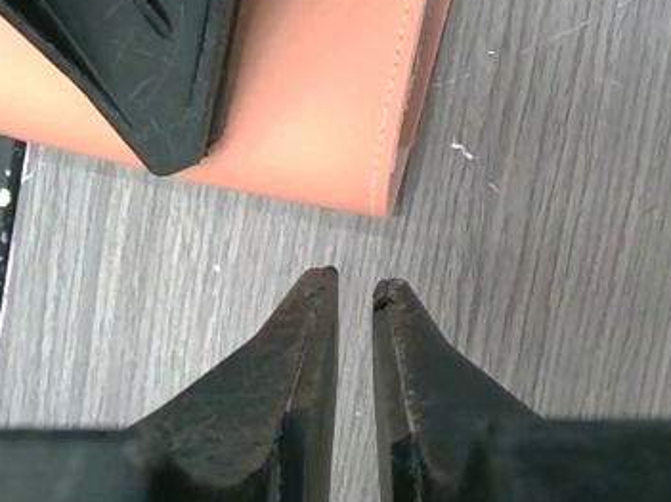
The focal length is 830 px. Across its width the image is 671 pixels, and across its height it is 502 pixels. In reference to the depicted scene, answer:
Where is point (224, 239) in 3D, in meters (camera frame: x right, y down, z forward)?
(-0.029, -0.003, 0.222)

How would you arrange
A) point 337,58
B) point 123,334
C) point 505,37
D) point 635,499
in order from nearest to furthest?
point 635,499
point 337,58
point 505,37
point 123,334

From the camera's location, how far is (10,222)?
0.23 m

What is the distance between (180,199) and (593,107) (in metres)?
0.11

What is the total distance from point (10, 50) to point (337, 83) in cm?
7.6

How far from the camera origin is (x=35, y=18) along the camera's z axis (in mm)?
163

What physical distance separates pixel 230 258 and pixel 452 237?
59mm

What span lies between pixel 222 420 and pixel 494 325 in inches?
5.59

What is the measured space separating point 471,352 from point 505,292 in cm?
1.8

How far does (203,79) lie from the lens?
0.17 metres

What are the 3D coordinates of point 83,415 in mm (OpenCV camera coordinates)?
(-69, 45, 234)

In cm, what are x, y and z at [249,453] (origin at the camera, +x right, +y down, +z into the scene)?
(-0.7, 1.8, 7.4)

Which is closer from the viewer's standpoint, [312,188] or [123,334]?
[312,188]

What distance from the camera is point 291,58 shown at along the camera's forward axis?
0.19 metres

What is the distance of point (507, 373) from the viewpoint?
0.713ft

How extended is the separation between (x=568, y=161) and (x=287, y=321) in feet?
0.38

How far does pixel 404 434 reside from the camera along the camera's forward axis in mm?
82

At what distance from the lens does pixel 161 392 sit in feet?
0.76

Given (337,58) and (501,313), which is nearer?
(337,58)

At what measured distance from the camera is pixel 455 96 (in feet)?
0.69

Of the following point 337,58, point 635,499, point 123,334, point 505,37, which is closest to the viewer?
point 635,499

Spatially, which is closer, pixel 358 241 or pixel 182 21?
pixel 182 21

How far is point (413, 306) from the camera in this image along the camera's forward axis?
0.13 meters
